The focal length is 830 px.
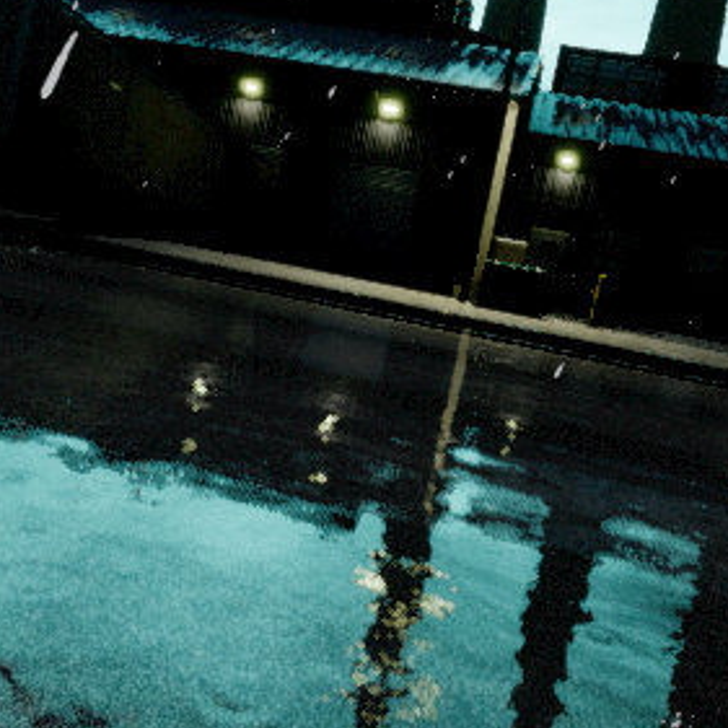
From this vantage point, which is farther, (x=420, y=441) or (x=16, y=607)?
(x=420, y=441)

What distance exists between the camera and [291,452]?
16.3ft

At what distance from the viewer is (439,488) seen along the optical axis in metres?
4.83

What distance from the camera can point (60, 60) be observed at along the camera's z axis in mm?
2414

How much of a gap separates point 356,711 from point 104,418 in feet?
9.72

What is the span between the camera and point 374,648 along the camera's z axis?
2.81 meters

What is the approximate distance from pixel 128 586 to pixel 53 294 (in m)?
7.50

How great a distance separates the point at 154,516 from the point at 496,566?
1533mm

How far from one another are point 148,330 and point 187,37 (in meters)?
18.5

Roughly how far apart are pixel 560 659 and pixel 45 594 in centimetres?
179

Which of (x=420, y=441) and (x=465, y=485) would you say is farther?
(x=420, y=441)

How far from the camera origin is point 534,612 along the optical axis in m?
3.37

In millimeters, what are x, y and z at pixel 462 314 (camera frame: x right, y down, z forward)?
(1738, -914, 14982)

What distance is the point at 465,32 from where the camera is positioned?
27493 millimetres

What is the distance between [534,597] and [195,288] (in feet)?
35.0

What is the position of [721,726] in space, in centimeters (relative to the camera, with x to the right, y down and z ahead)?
(115, 117, 278)

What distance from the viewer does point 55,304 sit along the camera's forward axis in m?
8.86

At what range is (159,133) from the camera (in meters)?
19.8

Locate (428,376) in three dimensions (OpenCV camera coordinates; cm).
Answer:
(67, 12, 891)

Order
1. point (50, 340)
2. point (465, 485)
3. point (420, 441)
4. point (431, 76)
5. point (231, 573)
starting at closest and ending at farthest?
point (231, 573)
point (465, 485)
point (420, 441)
point (50, 340)
point (431, 76)

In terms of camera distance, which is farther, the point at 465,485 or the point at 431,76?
the point at 431,76

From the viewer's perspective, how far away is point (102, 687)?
227cm

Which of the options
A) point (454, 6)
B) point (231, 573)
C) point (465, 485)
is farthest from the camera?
point (454, 6)
